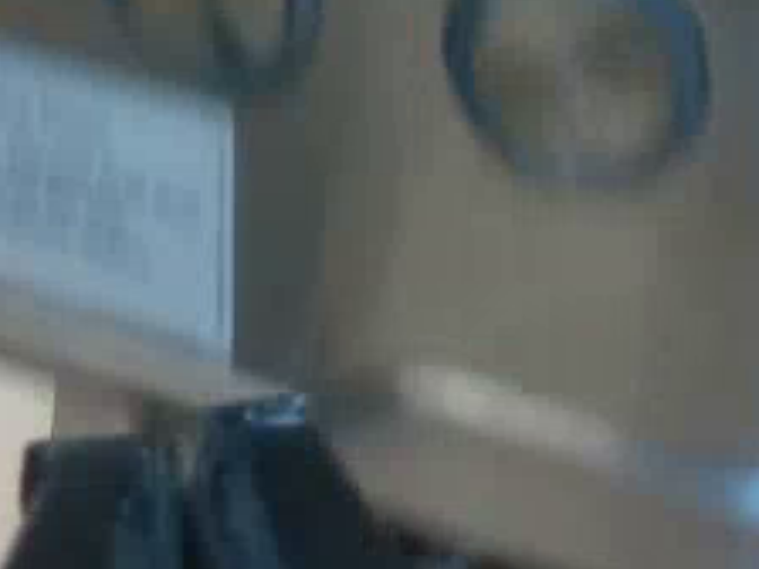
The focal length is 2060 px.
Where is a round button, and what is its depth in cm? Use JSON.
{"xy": [574, 52], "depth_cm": 15.3}
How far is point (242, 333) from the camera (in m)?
0.180
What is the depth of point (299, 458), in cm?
10.8
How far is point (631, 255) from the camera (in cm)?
15.8
